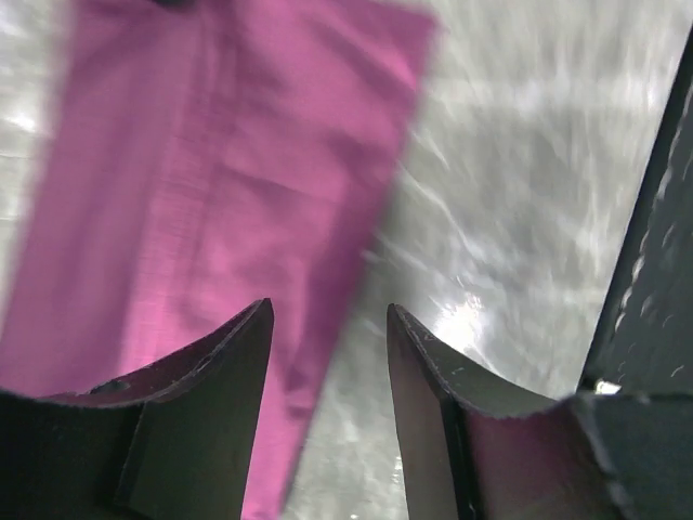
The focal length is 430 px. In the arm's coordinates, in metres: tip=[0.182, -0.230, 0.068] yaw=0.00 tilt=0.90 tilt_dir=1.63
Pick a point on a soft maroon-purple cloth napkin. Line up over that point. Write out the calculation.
Soft maroon-purple cloth napkin: at (232, 130)
Going straight down, the gripper lands at: (341, 303)
Offset right in the picture ~ -0.051 m
Offset up in the picture ~ 0.080 m
Picture right, in the arm's axes = (cos(yaw), sin(yaw)) = (cos(0.00), sin(0.00)) = (1.000, 0.000)
Picture up, in the arm's axes = (-sin(yaw), cos(yaw)) = (0.000, 1.000)
Move = offset right * picture right + offset up * picture up = -0.051 * (1.000, 0.000) + 0.080 * (0.000, 1.000) = (-0.051, 0.080) m
Target = tip + move = (0.182, -0.230) + (-0.051, 0.080) = (0.131, -0.150) m
Length of the move = sqrt((-0.051)**2 + 0.080**2) = 0.095 m
Lined up to begin with (within 0.02 m)? 0.095 >= 0.02, so no
